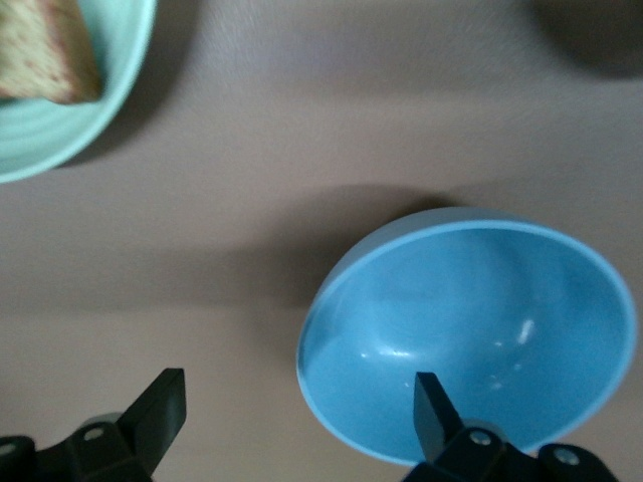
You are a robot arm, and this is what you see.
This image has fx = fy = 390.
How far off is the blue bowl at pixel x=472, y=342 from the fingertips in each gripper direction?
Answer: right 3.6 inches / up 0.2 inches / forward 1.9 inches
